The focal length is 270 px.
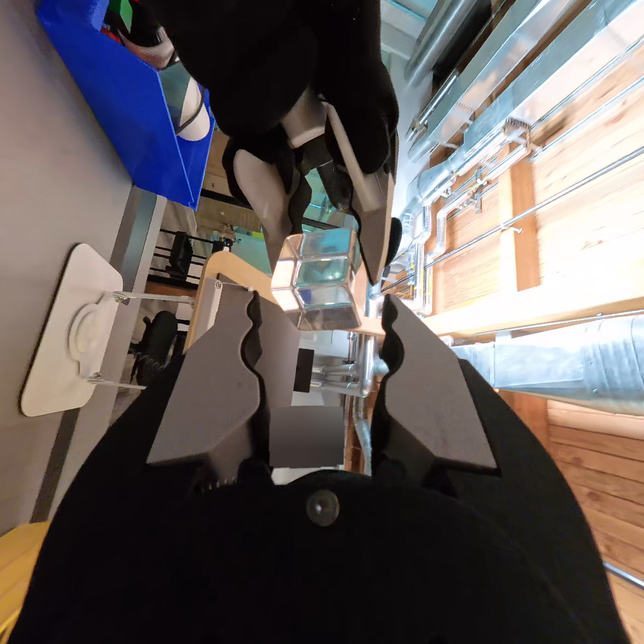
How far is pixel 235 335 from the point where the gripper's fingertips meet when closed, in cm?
6.5

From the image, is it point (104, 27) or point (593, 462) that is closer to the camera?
point (104, 27)

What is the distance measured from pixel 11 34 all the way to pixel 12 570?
46.8cm

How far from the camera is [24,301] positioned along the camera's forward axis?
28.9 cm

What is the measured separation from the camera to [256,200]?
0.143 metres

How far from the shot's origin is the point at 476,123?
2.748 metres

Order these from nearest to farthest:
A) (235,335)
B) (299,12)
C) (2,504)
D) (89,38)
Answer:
(235,335) → (299,12) → (89,38) → (2,504)

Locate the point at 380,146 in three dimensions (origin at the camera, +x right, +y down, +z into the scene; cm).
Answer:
(2.9, -8.8, 13.6)

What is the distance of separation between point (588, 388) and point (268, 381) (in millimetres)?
1648

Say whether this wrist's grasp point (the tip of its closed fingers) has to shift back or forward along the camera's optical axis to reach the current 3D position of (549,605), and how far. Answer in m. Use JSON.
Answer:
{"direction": "back", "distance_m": 0.113}

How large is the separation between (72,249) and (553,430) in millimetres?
3056

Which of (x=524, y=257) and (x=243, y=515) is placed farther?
(x=524, y=257)

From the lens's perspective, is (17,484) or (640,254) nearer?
(17,484)

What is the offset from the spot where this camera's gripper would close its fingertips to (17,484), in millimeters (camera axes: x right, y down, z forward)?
(-367, 211, 173)

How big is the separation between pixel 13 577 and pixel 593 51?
347.0 cm

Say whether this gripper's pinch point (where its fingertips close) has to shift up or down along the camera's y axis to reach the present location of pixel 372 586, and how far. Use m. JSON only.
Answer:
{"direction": "down", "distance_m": 0.055}

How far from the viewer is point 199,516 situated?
0.158ft

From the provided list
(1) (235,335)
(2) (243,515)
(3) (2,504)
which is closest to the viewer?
(2) (243,515)

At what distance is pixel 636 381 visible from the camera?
1.188 meters

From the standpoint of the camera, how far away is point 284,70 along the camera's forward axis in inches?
4.79

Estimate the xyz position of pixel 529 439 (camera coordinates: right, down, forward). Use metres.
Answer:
(0.051, 0.029, 0.066)

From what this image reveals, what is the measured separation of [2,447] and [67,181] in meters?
0.307

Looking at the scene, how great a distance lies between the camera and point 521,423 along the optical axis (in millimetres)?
70

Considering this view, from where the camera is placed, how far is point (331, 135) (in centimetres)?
14.5

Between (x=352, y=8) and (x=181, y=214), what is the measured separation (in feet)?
12.621

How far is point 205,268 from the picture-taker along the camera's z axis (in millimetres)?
432

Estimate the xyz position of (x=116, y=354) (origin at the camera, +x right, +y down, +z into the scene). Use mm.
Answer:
(-407, 65, 535)
